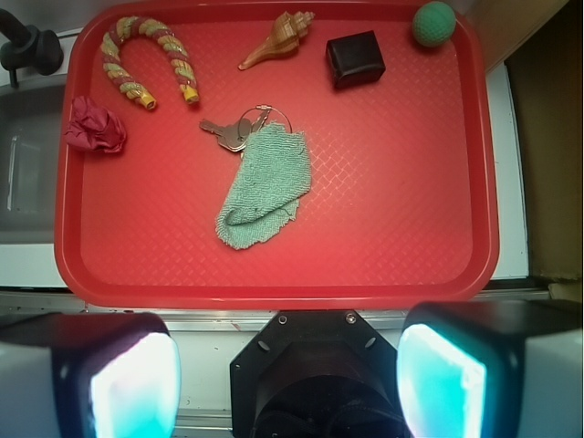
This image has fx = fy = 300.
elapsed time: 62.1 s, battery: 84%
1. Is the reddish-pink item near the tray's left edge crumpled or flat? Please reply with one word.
Crumpled
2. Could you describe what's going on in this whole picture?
A red tray with a textured surface sits beneath a gripper, whose two dark jaws with bright bluish glare show at the bottom. On the tray are a pale green cloth partly covering some keys on a ring, a curved rope-like piece, a seashell, a dark block, a green ball and a crumpled reddish item. A grey basin is partly visible at the left, and a brown surface is at the right.
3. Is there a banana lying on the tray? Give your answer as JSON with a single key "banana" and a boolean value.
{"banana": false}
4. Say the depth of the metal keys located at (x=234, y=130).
Measured from the camera, the metal keys located at (x=234, y=130) are 30.4 cm away.
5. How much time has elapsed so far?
62.1 s
